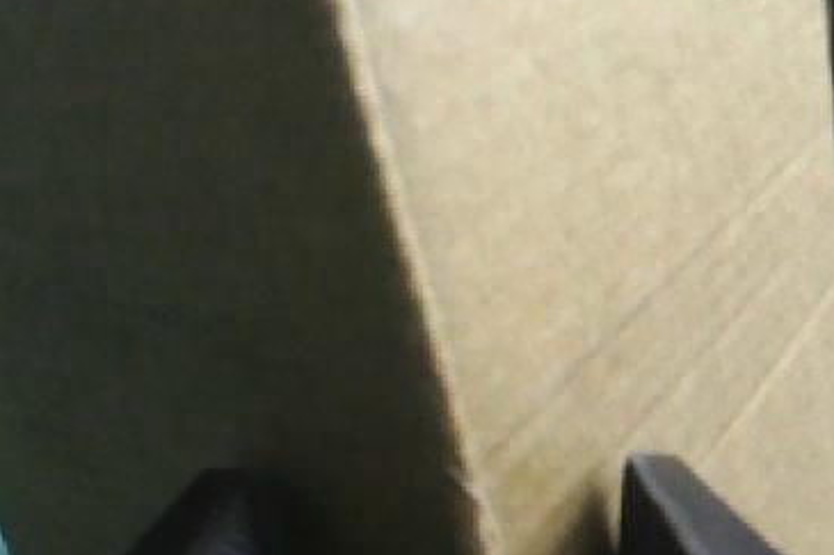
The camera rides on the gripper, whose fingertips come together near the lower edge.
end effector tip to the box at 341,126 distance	5.0 centimetres
